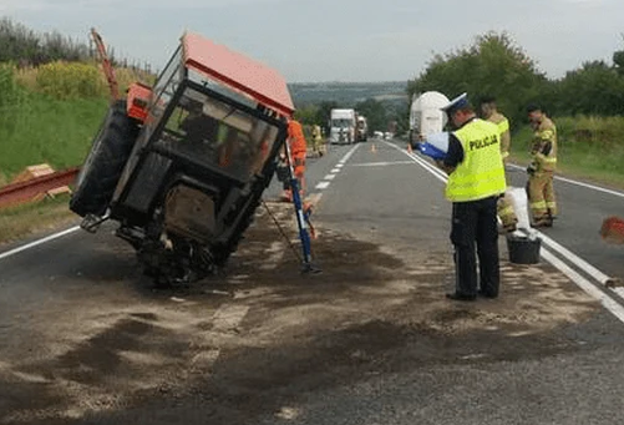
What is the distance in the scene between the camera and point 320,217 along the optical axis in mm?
15693

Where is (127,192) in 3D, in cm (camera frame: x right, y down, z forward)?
(-175, -19, 912)

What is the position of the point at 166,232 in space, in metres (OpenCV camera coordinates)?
(-1.37, 0.19, 9.06)

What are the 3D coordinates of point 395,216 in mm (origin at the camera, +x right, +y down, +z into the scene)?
(1356, 54, 15830)

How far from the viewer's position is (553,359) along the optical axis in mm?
6440

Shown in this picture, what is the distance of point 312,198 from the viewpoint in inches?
757

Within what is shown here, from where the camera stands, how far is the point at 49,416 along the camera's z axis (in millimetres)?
5319

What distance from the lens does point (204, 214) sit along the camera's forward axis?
9.10 meters

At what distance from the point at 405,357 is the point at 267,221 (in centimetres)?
895

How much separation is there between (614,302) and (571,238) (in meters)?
4.59

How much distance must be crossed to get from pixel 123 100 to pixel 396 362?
507cm

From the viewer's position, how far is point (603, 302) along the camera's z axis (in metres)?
8.34

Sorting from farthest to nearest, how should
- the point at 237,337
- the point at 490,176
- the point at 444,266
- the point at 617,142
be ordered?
1. the point at 617,142
2. the point at 444,266
3. the point at 490,176
4. the point at 237,337

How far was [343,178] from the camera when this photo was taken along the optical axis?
25759mm

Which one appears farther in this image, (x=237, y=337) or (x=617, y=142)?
(x=617, y=142)

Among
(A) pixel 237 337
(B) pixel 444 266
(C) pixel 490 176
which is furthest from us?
(B) pixel 444 266

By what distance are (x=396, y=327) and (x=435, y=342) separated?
56cm

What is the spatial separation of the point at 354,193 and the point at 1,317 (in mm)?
13083

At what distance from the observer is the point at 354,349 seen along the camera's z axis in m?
6.75

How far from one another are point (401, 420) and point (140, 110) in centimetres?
556

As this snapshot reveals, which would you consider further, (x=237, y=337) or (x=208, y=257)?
(x=208, y=257)

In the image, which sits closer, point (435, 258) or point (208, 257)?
point (208, 257)

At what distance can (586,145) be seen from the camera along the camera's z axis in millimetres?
46614
